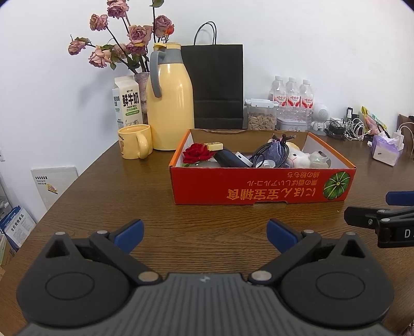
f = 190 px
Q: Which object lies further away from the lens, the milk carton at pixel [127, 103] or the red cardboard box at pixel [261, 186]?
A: milk carton
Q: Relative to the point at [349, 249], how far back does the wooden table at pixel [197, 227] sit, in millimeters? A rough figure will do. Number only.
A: 200
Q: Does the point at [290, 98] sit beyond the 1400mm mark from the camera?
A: no
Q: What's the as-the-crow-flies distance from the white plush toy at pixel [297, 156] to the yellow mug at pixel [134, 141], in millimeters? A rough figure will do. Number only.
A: 391
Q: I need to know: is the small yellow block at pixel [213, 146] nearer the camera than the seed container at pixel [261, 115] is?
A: yes
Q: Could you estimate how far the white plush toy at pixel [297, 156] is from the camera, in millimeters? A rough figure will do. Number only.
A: 343
